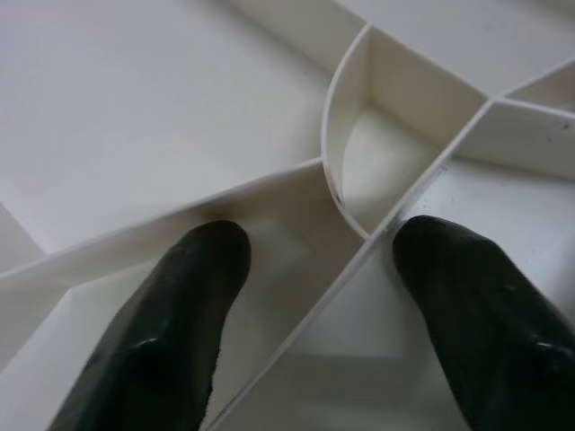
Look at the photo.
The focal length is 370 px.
pixel column 279, row 153 z distance from camera	5 in
pixel column 32, row 230 distance to camera	5 in
depth at pixel column 74, row 321	5 in
nearer the camera, pixel column 377, row 326 or pixel column 277, row 34	Pixel column 377, row 326
pixel column 107, row 295 camera distance	5 in
viewer distance to pixel column 335, row 408	3 in
Euclidean distance pixel column 74, row 321 to pixel column 279, row 153	3 in
